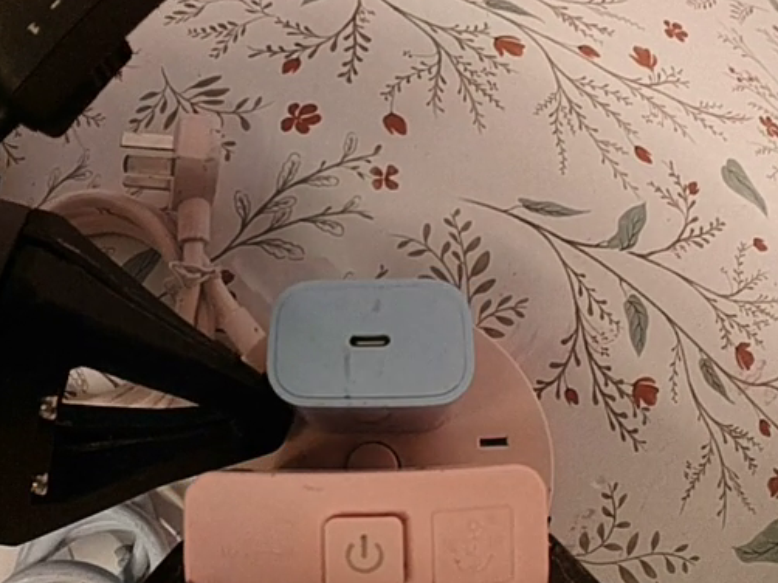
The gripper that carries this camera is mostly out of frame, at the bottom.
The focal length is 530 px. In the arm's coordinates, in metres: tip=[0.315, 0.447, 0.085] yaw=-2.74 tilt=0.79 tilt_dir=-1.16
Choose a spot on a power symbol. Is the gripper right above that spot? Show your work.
Power symbol: at (368, 562)
Where the gripper would land: (368, 566)
Offset right in the picture ≈ 0.000 m
Offset up in the picture ≈ 0.004 m
Picture right, in the arm's axes = (cos(yaw), sin(yaw)) = (cos(-2.74), sin(-2.74)) = (-0.920, -0.391)
Picture up, in the arm's axes = (-sin(yaw), cos(yaw)) = (0.391, -0.920)
Move = offset right × picture right + offset up × picture up = 0.000 × (-0.920, -0.391) + 0.004 × (0.391, -0.920) = (0.002, -0.004) m
Goal = tip + move = (0.315, 0.447) + (0.002, -0.004) = (0.317, 0.443) m
Length of the move = √(0.002² + (-0.004)²) = 0.004 m
Lined up (within 0.02 m)? 0.004 < 0.02, so yes
